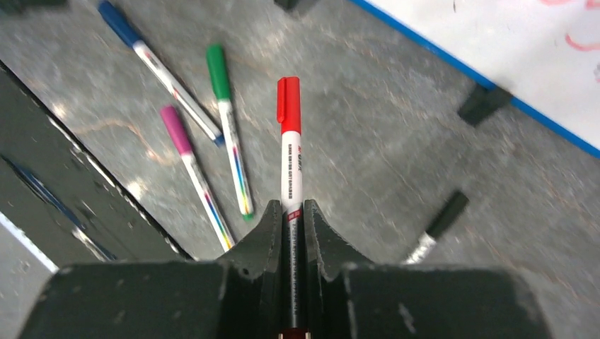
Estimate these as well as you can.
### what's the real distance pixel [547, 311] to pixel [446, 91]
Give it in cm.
about 20.0 centimeters

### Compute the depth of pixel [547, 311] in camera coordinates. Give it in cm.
about 24.8 centimeters

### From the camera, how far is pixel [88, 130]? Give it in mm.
about 270 millimeters

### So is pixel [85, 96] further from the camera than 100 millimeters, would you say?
yes

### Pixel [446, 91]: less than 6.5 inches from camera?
no

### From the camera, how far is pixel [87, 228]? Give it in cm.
about 29.2 centimeters

